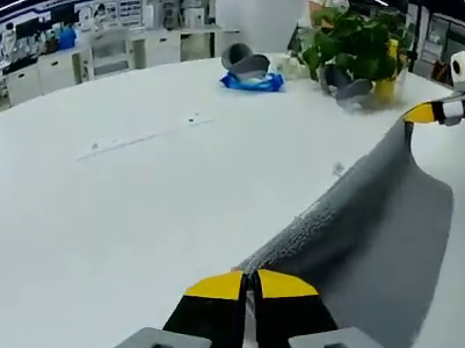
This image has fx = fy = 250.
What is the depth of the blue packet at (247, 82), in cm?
71.3
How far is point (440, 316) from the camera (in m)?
0.163
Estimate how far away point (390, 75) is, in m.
0.630
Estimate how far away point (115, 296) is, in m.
0.175
